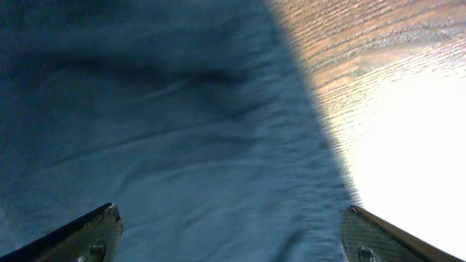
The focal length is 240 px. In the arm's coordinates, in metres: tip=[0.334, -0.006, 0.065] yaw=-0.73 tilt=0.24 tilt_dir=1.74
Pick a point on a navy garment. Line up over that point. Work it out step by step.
Navy garment: pixel (159, 123)
Where the gripper would land: (252, 148)
Offset right in the picture: about -0.071 m
Offset up in the picture: about 0.015 m
Picture right, in the arm's axes = (cos(yaw), sin(yaw)) = (cos(-0.73), sin(-0.73)) = (0.745, -0.667)
Picture up, in the arm's axes = (-sin(yaw), cos(yaw)) = (0.667, 0.745)
Move = offset right * picture right + offset up * picture up = -0.071 * (0.745, -0.667) + 0.015 * (0.667, 0.745) = (-0.043, 0.059) m
New position = tip + move = (0.334, -0.006) + (-0.043, 0.059) = (0.291, 0.053) m
Distance to move = sqrt((-0.043)^2 + 0.059^2) = 0.073 m
Lined up before moving (within 0.02 m)? 0.073 >= 0.02, so no
